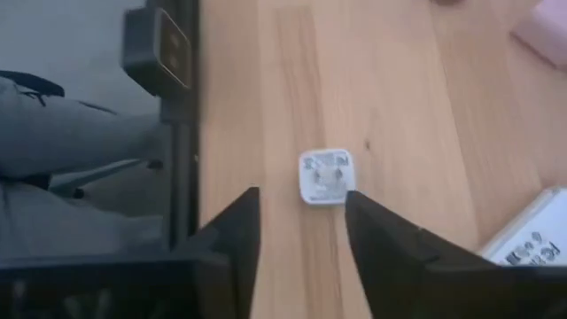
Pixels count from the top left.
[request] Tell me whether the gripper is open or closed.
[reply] It is open.
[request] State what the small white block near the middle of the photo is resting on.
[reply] The small white block is resting on a wooden tabletop.
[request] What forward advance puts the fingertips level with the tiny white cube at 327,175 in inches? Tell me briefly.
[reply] 2.3 inches forward.
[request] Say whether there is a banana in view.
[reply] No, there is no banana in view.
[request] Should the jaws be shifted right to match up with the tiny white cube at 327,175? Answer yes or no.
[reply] yes
